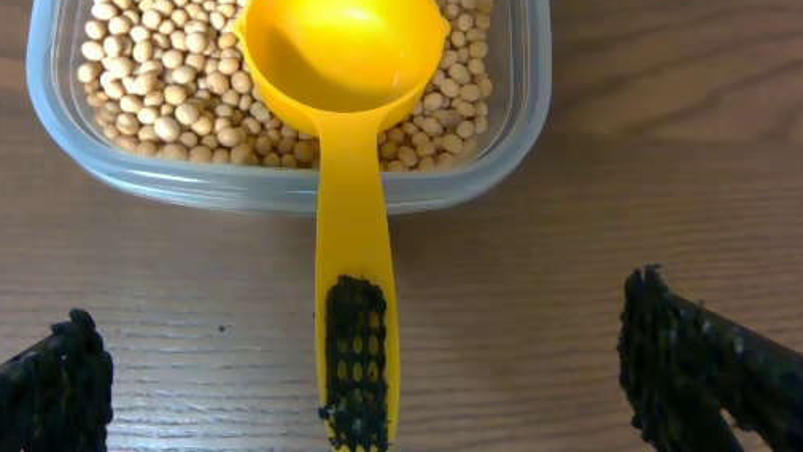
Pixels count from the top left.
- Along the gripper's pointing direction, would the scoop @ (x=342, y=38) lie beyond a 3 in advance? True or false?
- True
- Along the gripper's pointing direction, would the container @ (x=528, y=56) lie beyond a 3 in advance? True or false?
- True
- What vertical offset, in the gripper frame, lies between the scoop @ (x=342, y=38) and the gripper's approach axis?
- 1.3 in up
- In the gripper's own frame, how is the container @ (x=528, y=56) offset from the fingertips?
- 2.3 in right, 1.3 in up, 3.7 in forward
